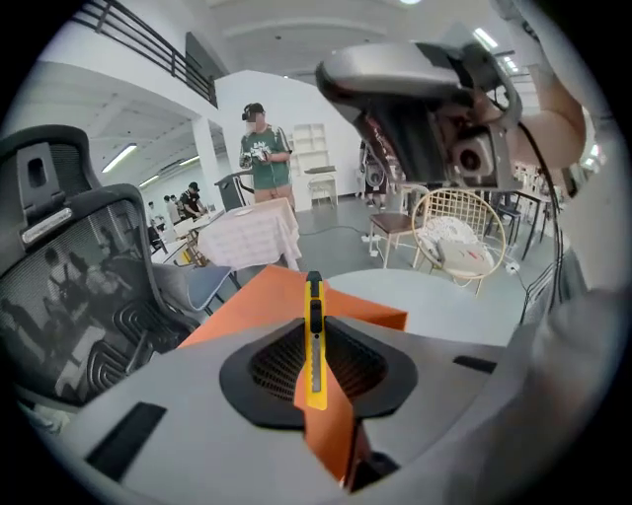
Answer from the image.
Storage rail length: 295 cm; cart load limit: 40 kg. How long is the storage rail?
The storage rail is 295 cm long.
Please compare the knife located at x=312, y=302 and the point located at x=258, y=302 and say which is nearer to the camera.
the knife
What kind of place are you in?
I'm in a large, bright indoor space with white walls, tables, chairs and several people.
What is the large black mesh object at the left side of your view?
An office chair
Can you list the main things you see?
I see a yellow utility knife, an orange surface, a black mesh chair, a round wicker-style chair, a table with a checked cloth, a white shelf unit and some people.
Guess how far the point at x=431, y=248 is from the lens.
24.5 inches
